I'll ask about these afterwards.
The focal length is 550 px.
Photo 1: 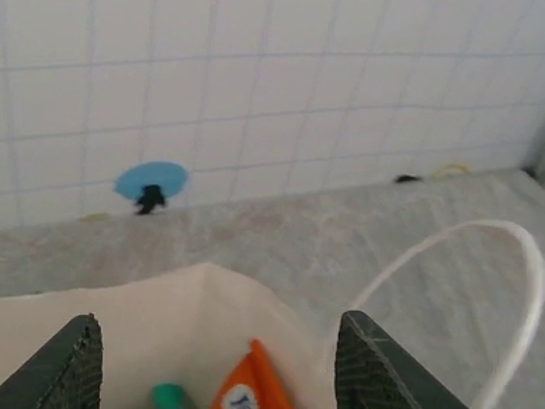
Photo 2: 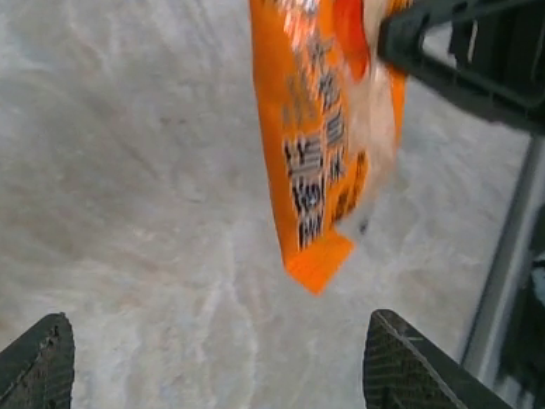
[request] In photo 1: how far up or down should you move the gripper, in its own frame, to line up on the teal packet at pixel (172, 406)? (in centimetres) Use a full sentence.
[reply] In the gripper frame, the vertical correction needed to align with the teal packet at pixel (172, 406) is 19.2 centimeters down.
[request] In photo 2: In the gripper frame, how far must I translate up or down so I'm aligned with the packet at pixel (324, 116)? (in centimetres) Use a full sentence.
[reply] In the tool frame, the up-or-down offset from the tool line to the packet at pixel (324, 116) is 1.1 centimeters up.
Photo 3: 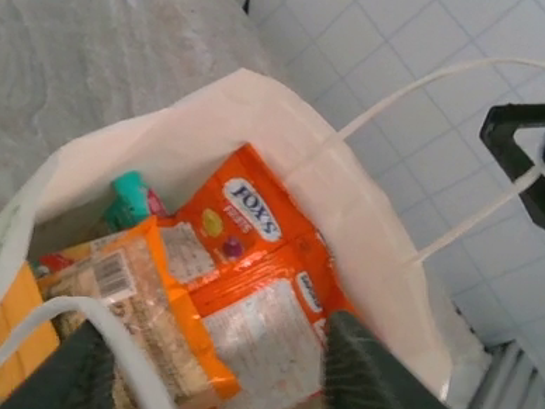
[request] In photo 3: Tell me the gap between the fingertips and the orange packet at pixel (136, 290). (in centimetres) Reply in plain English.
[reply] Distance from the fingertips to the orange packet at pixel (136, 290): 17.8 centimeters.
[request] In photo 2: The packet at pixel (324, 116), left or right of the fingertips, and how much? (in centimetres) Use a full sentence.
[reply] The lateral move that lines the hand up with the packet at pixel (324, 116) is 3.0 centimeters to the right.
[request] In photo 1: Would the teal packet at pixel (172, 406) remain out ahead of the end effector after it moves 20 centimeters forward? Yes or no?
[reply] No
